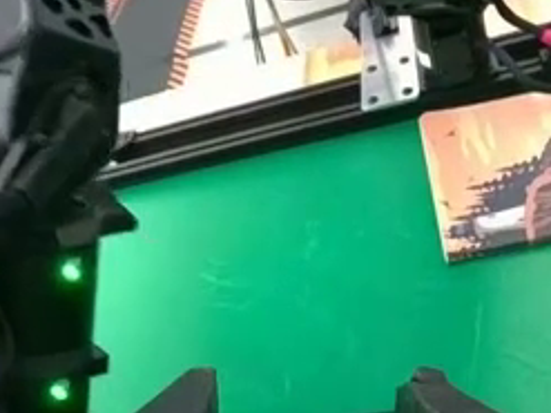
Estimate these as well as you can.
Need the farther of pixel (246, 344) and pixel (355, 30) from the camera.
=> Pixel (355, 30)
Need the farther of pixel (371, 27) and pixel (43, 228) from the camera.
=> Pixel (371, 27)
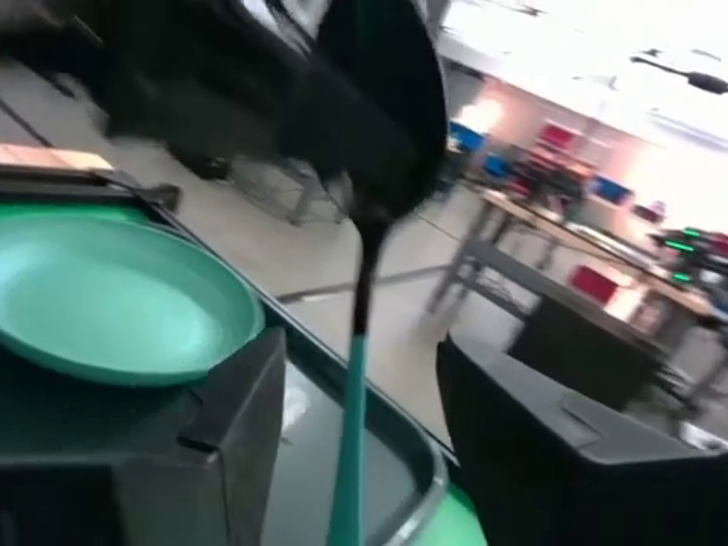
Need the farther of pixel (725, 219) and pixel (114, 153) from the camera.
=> Pixel (725, 219)
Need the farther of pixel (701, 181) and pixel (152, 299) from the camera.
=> Pixel (701, 181)
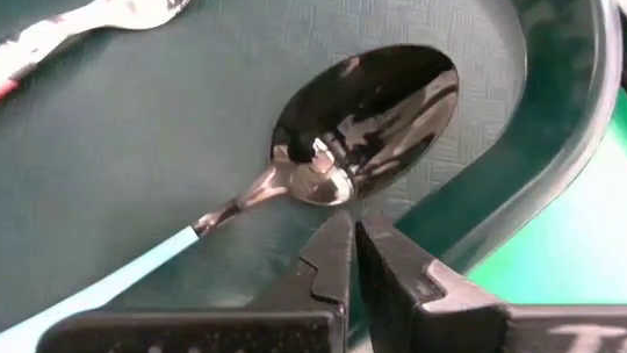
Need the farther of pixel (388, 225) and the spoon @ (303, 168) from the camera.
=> The spoon @ (303, 168)
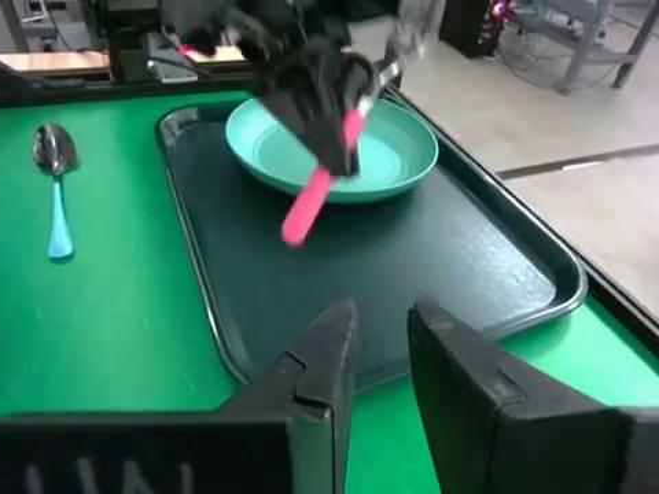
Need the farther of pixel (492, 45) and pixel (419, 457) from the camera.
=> Pixel (492, 45)
